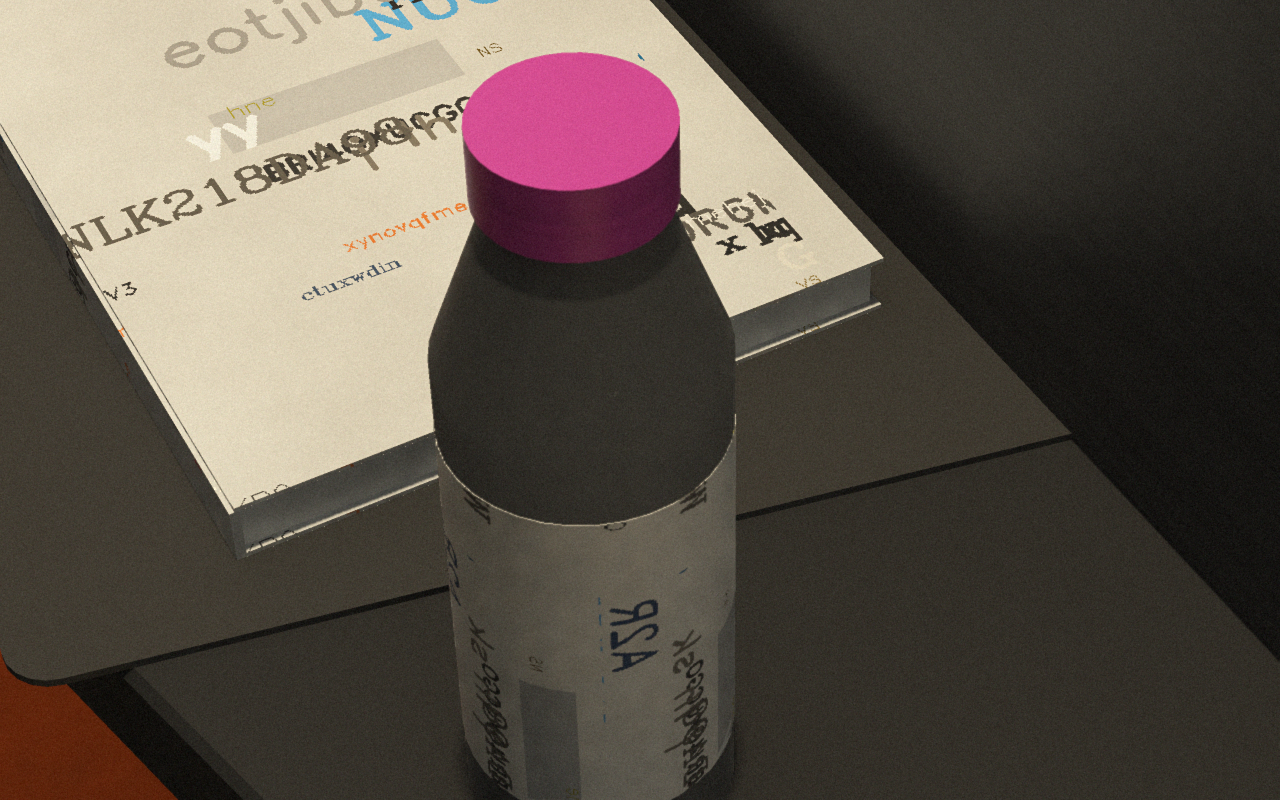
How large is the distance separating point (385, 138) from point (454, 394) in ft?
0.61

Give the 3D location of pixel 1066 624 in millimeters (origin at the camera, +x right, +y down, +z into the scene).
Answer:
(76, 40, 515)

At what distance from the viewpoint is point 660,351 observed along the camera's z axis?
1.334 feet

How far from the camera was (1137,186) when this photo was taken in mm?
493

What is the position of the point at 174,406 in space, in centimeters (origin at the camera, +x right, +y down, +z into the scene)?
(-8.7, 0.1, 53.8)

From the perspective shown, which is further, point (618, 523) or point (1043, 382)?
point (1043, 382)

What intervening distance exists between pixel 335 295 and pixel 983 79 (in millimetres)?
132

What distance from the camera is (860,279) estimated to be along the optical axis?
0.57m

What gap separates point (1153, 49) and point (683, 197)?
0.427 feet

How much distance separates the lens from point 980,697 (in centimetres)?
50.4

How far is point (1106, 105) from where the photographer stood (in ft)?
1.61

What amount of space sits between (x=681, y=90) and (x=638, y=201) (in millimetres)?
215

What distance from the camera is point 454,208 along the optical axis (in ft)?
1.89

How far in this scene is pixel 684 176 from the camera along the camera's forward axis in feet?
1.91

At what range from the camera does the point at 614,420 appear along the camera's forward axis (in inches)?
16.04

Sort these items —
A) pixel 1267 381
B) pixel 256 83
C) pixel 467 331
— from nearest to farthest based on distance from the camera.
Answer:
1. pixel 467 331
2. pixel 1267 381
3. pixel 256 83

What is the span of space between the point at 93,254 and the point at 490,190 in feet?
0.65

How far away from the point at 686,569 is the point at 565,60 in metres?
0.08

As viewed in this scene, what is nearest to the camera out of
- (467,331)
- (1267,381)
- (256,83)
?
(467,331)

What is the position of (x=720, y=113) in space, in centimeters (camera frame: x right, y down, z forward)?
(1.7, -5.9, 59.6)

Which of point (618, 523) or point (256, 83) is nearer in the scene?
point (618, 523)

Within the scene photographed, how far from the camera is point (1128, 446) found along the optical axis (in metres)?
0.53
